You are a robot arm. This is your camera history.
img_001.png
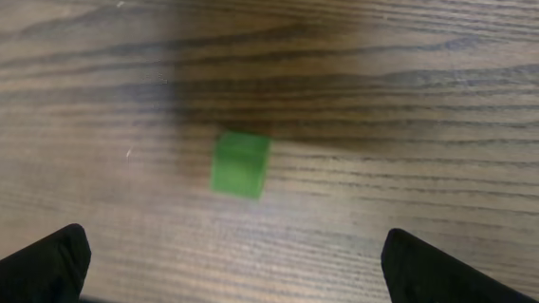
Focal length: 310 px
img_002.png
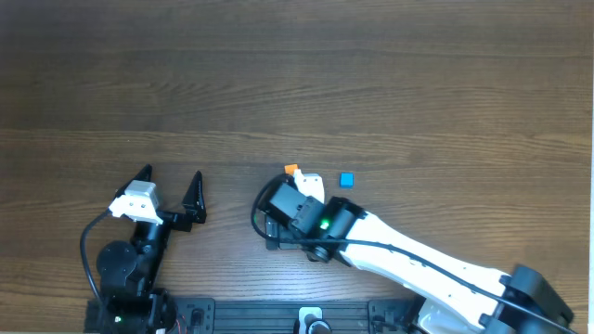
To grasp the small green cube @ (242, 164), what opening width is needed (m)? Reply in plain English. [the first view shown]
Probably around 0.026 m.
